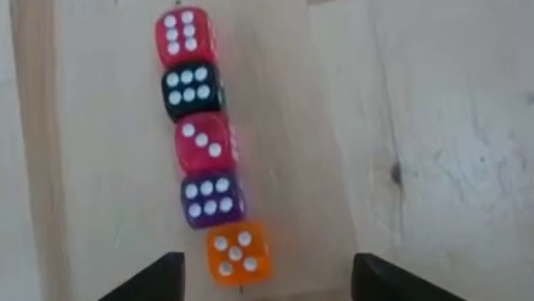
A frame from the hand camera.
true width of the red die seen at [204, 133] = 1.5 cm
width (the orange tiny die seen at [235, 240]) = 1.4 cm
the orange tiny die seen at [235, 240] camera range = 11.0 cm
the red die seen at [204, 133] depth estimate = 11.3 cm
